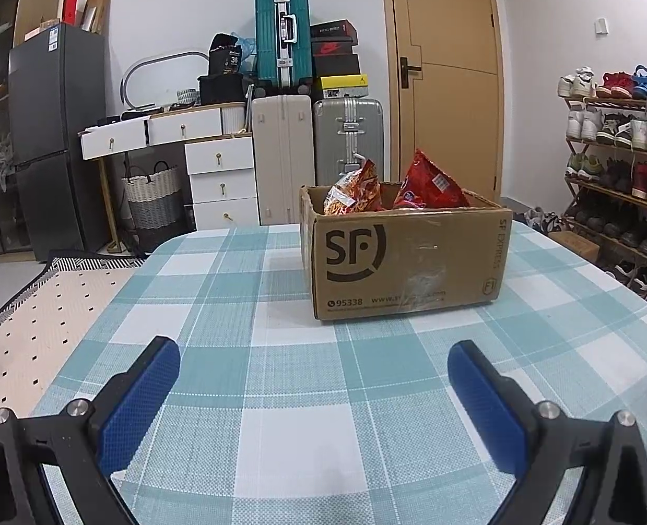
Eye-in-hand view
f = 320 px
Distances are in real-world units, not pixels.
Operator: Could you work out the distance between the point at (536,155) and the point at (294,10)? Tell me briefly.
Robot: I get 2.44 m.
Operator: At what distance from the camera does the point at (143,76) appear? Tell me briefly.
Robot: Maybe 1.91 m.
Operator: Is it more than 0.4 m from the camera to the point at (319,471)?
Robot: No.
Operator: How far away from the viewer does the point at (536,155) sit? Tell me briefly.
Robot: It's about 2.44 m away.
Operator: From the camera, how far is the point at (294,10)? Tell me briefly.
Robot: 1.62 m or so.
